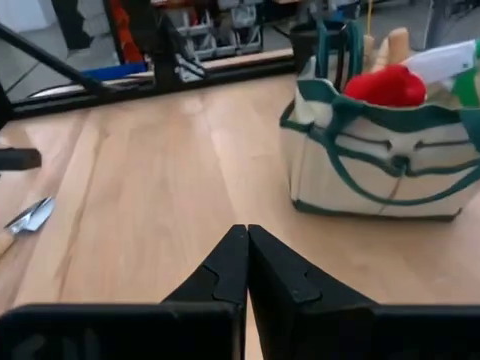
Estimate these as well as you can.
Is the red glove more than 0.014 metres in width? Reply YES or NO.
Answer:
YES.
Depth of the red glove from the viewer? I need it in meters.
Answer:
0.255 metres.
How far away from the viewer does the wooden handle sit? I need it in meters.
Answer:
0.290 metres.
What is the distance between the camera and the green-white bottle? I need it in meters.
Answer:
0.269 metres.
